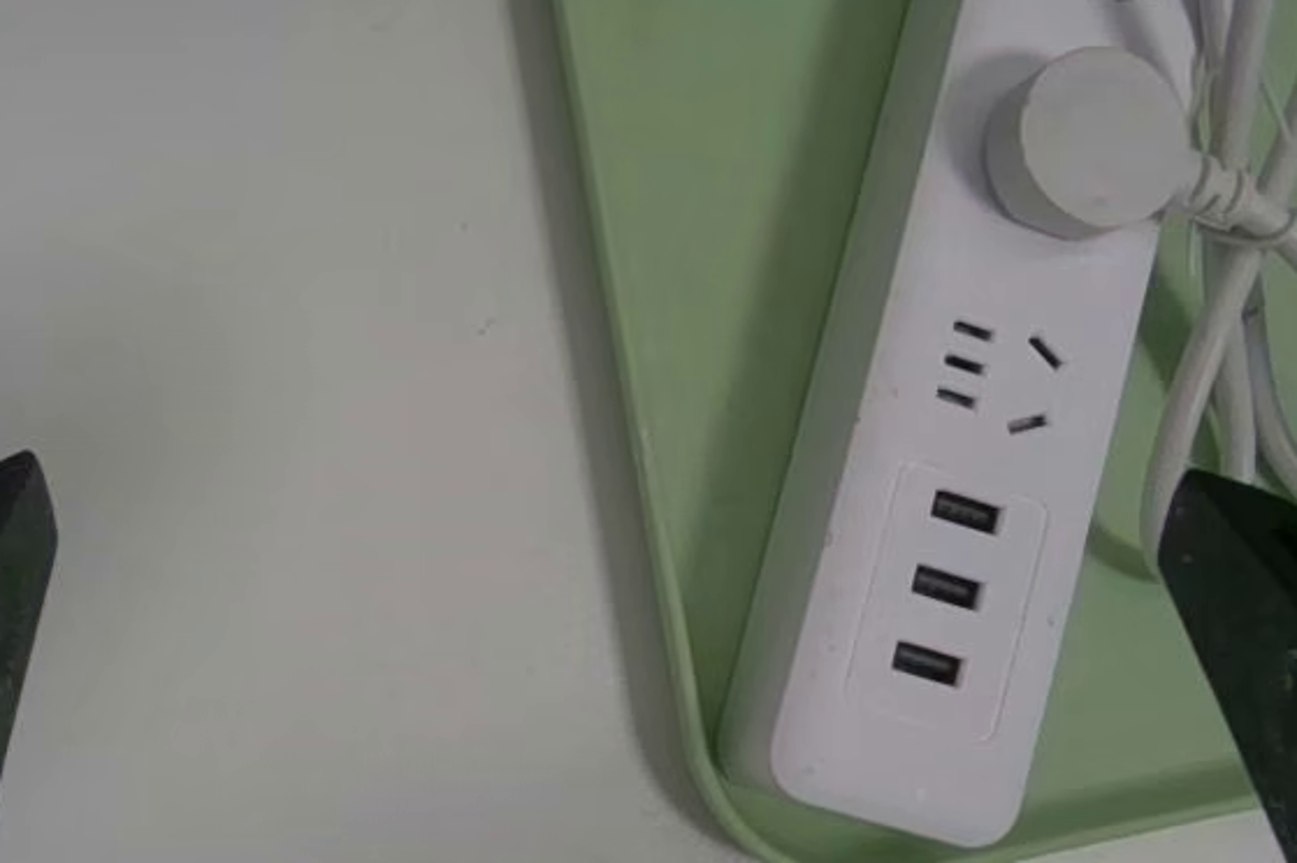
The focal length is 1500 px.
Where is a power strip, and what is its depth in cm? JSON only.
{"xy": [926, 539], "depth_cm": 26.5}
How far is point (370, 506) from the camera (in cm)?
28.4
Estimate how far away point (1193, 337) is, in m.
0.276
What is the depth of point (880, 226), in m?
0.278
